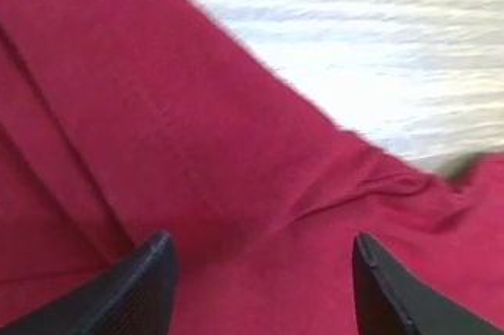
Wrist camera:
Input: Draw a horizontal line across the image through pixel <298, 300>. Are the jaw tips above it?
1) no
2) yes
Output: 2
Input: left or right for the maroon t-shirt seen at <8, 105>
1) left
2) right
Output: 1
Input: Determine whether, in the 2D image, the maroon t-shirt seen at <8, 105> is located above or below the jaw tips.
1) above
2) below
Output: 1
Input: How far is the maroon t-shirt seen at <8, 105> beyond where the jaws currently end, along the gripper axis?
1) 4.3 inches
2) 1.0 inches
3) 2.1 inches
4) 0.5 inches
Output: 2
